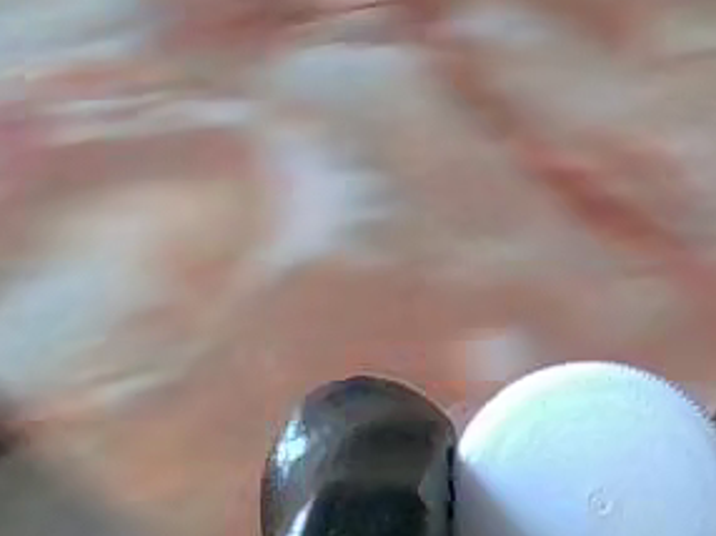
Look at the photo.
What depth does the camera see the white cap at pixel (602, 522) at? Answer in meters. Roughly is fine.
0.08
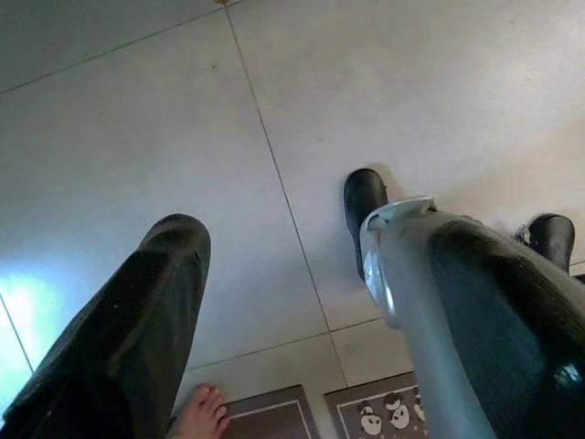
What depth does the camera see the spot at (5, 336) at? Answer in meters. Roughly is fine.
0.74
